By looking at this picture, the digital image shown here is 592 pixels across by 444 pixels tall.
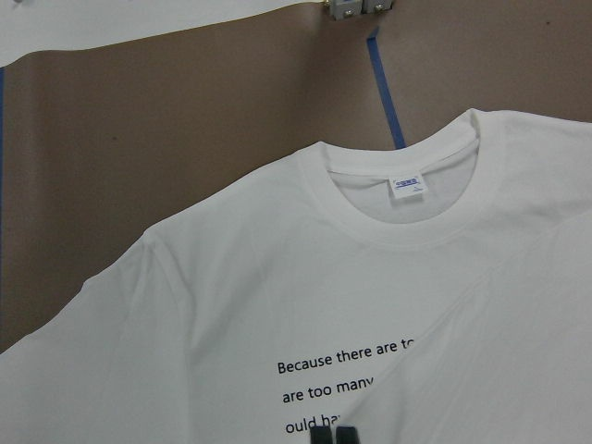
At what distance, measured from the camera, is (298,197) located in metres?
0.402

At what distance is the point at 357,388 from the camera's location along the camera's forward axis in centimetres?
34.8

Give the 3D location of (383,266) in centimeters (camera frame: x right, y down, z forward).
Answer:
(7.6, 4.1, 37.9)

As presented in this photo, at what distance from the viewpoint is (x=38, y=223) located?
0.410m

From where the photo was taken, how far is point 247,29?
46.2 centimetres

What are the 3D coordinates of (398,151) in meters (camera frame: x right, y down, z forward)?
(0.097, -0.067, 0.411)

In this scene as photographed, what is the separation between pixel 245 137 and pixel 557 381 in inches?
13.30

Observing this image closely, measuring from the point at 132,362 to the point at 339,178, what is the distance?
9.65 inches

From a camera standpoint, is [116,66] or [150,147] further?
[116,66]

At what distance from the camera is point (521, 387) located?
324 mm

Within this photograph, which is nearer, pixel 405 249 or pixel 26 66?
pixel 405 249

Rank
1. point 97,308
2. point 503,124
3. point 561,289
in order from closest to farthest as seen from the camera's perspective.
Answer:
point 561,289, point 97,308, point 503,124

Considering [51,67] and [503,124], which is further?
[51,67]

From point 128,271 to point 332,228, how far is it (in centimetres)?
19.1

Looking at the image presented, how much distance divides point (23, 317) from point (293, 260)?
24.9 centimetres

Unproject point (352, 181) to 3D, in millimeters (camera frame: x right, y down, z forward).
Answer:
(53, -37, 404)

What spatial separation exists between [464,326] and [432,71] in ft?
0.831

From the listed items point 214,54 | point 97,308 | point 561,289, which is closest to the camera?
point 561,289

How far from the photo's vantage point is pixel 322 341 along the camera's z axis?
362 mm

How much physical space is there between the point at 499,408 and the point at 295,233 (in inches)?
8.37

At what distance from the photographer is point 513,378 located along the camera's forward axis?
328mm

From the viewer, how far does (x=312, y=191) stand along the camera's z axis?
40.3cm

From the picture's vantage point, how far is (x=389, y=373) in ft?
1.121
